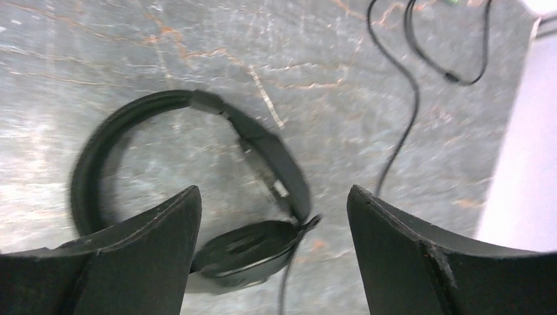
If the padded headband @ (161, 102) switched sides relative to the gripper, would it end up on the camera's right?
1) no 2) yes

2

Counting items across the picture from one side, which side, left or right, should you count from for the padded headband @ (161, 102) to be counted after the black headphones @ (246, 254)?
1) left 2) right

2

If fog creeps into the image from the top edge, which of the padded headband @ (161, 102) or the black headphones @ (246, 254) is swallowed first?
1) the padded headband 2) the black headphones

1

